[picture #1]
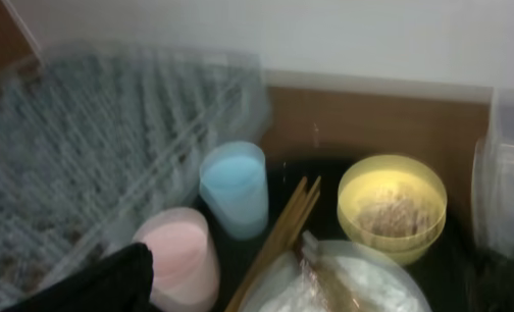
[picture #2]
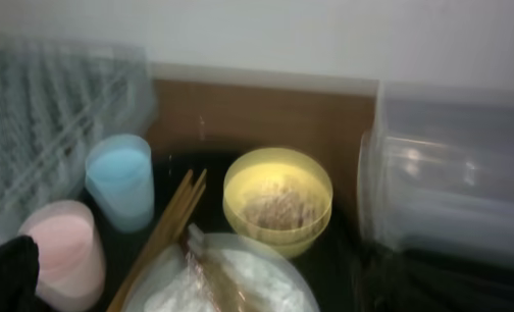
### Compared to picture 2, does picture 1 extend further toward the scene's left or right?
Left.

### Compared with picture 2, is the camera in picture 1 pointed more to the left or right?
Left.

